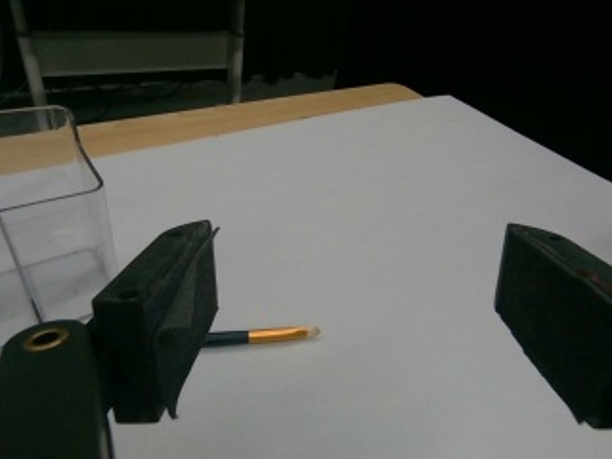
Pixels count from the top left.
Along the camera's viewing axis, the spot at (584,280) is 7.2 centimeters out.
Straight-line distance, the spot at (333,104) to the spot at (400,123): 11.1 centimeters.
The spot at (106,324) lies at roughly 6.6 centimeters from the camera.
